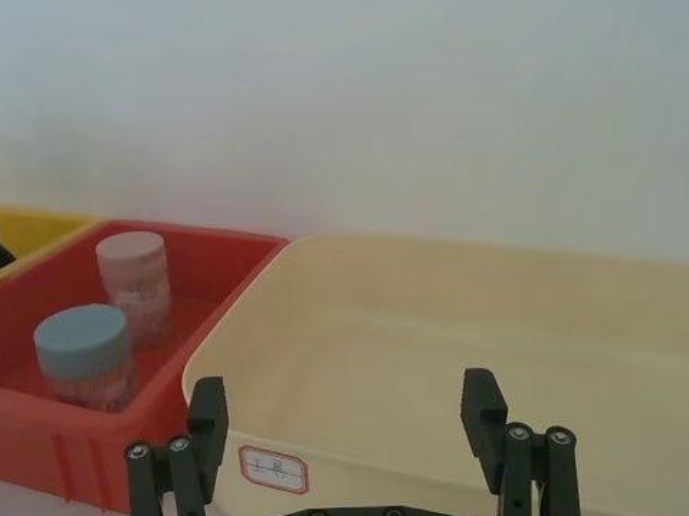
the spot at (12, 52) camera distance (inches) = 18.6
front-most of the spot at (85, 137), the cream tub at (665, 352) = cream tub at (665, 352)
greater camera distance (the spot at (305, 158), the spot at (115, 370)) = spot at (305, 158)
direct distance the cream tub at (665, 352)–the spot at (68, 120) (inches) = 20.5
estimated 3D distance, the spot at (580, 446) to the spot at (12, 52) (inches) = 21.0
the spot at (580, 446) depth (from camera) (inches) = 13.7
